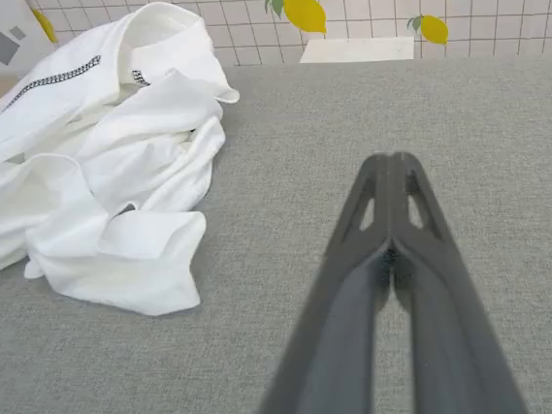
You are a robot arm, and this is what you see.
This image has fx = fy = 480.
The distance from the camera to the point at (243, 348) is 25.2 cm.
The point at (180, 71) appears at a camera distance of 36.0 cm.
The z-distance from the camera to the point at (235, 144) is 37.3 cm.
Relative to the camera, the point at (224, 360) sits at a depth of 25.1 cm.
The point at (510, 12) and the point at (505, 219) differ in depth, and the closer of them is the point at (505, 219).
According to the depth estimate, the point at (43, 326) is 29.8 cm from the camera.
